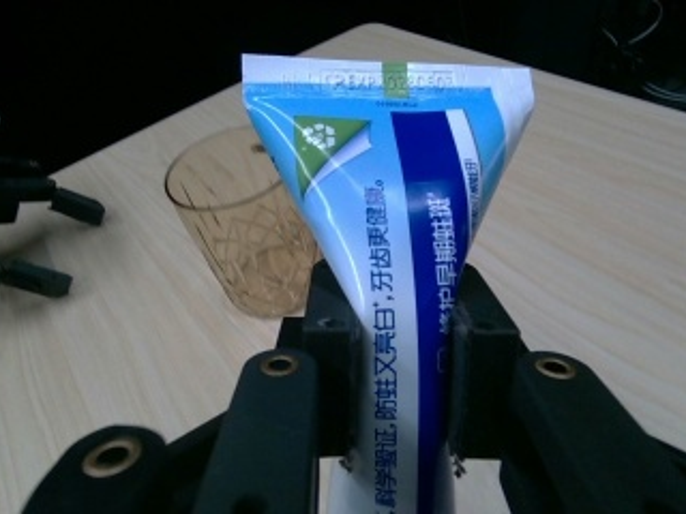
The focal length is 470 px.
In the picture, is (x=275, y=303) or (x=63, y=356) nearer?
(x=275, y=303)

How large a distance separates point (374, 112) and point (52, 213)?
1.476 feet

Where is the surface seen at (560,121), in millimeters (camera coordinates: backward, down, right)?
(-399, -117, 187)

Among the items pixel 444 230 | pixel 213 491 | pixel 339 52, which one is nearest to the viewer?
pixel 213 491

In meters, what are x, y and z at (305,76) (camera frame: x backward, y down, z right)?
(-0.088, -0.034, -0.007)

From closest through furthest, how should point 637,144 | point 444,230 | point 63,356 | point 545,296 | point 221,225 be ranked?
point 444,230
point 221,225
point 545,296
point 63,356
point 637,144

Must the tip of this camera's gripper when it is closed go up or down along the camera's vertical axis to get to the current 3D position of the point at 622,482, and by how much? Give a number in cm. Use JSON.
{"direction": "down", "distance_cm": 1.7}

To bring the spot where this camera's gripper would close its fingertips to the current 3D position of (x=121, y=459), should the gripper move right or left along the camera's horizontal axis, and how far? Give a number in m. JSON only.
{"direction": "left", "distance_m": 0.036}

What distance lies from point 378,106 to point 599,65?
1564 millimetres

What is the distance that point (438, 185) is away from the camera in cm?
8.1

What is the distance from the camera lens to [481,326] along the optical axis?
74 mm

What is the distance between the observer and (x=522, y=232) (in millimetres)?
322

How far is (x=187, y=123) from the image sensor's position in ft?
1.681

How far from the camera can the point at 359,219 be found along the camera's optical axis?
8.1 cm

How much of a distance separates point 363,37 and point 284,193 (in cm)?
43.0

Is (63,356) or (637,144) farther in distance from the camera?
(637,144)

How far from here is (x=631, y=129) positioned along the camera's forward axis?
1.231 ft

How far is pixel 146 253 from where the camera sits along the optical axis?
1.228ft

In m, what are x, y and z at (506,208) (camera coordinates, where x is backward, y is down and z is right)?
(-0.340, -0.035, 0.120)

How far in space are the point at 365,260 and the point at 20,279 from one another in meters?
0.337

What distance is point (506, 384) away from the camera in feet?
0.244

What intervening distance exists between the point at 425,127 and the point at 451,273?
0.088 ft

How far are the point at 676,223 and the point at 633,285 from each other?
6.5 cm

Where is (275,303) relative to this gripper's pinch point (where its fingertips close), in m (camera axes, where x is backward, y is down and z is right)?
(-0.183, 0.023, -0.052)

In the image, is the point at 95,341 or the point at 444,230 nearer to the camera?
the point at 444,230

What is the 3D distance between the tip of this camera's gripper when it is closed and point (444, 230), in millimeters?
34

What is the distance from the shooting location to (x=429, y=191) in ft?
0.266
